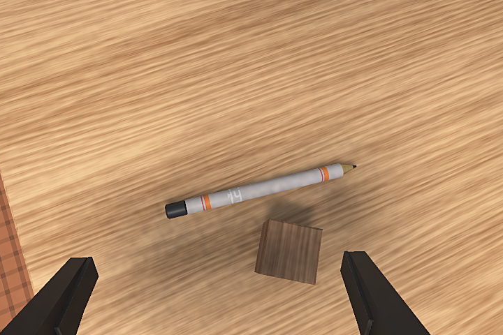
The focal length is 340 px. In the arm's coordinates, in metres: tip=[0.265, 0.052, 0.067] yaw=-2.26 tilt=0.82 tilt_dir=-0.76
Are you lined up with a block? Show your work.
Block: at (288, 251)
Going straight down, the gripper lands at: (218, 261)
Offset right in the picture ≈ 0.039 m
Offset up in the picture ≈ 0.005 m
Picture right, in the arm's axes = (cos(yaw), sin(yaw)) = (cos(-2.26), sin(-2.26)) = (-0.636, -0.772)
Picture up, in the arm's axes = (-sin(yaw), cos(yaw)) = (0.772, -0.636)
Move = offset right × picture right + offset up × picture up = 0.039 × (-0.636, -0.772) + 0.005 × (0.772, -0.636) = (-0.021, -0.033) m
Goal = tip + move = (0.265, 0.052) + (-0.021, -0.033) = (0.244, 0.019) m
Length of the move = √((-0.021)² + (-0.033)²) = 0.039 m
Lined up (within 0.02 m)? 0.039 ≥ 0.02, so no
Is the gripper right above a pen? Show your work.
Pen: at (256, 190)
Going straight down, the gripper lands at: (218, 261)
Offset right in the picture ≈ 0.023 m
Offset up in the picture ≈ 0.044 m
Picture right, in the arm's axes = (cos(yaw), sin(yaw)) = (cos(-2.26), sin(-2.26)) = (-0.636, -0.772)
Picture up, in the arm's axes = (-sin(yaw), cos(yaw)) = (0.772, -0.636)
Move = offset right × picture right + offset up × picture up = 0.023 × (-0.636, -0.772) + 0.044 × (0.772, -0.636) = (0.019, -0.046) m
Goal = tip + move = (0.265, 0.052) + (0.019, -0.046) = (0.284, 0.006) m
Length of the move = √(0.019² + (-0.046)²) = 0.050 m
Lined up (within 0.02 m)? 0.050 ≥ 0.02, so no
